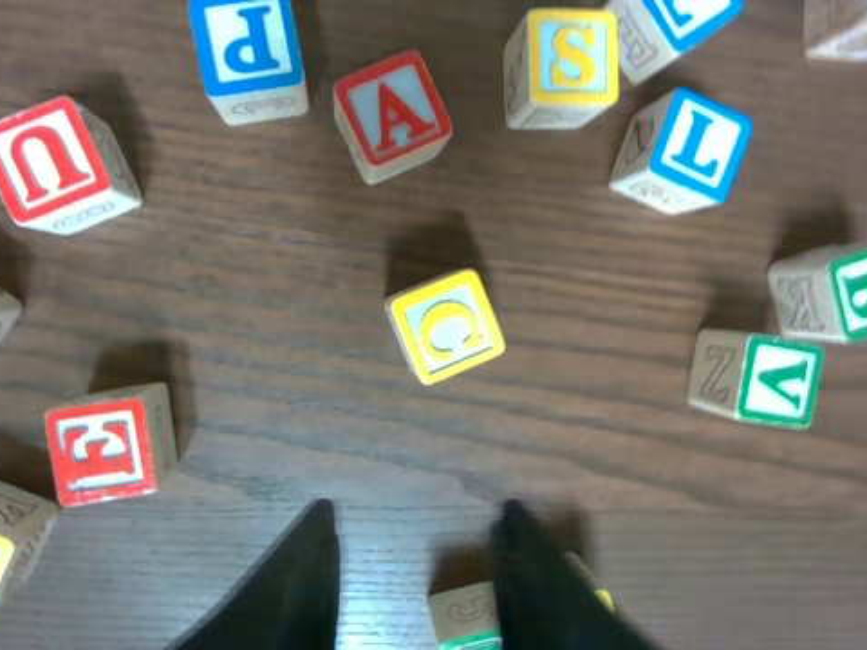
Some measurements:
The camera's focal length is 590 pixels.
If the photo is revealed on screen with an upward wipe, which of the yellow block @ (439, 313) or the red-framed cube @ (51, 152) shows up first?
the yellow block

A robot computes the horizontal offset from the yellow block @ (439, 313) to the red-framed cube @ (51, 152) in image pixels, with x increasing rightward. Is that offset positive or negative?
negative

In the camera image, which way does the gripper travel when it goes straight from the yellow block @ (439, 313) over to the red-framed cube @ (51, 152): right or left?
left

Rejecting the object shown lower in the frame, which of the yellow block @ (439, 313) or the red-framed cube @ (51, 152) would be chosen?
the red-framed cube

